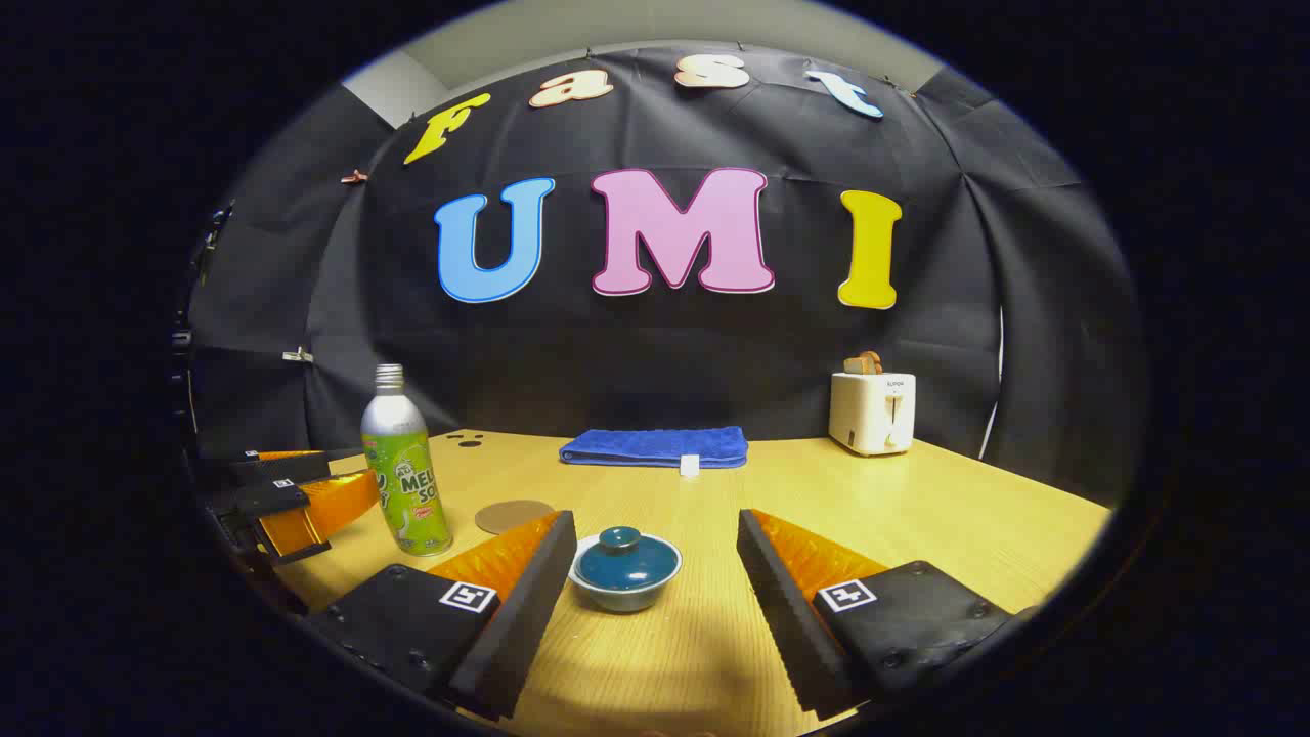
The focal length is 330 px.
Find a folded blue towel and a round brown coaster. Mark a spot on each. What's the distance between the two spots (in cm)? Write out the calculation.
Folded blue towel: at (655, 447), depth: about 63.9 cm
Round brown coaster: at (514, 515), depth: about 34.6 cm
Gap in the image plane: about 17.7 cm
Depth gap = 63.9 - 34.6 = 29.3 cm
Total distance = sqrt(gap in the image plane^2 + depth gap^2) = sqrt(17.7^2 + 29.3^2) = 34.2 cm
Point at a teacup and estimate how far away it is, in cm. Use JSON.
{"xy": [625, 568], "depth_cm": 16.3}
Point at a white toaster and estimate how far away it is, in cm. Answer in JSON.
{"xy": [872, 412], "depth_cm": 50.6}
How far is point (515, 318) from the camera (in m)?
0.71
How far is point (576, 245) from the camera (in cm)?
65.3
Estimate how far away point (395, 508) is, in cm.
19.1
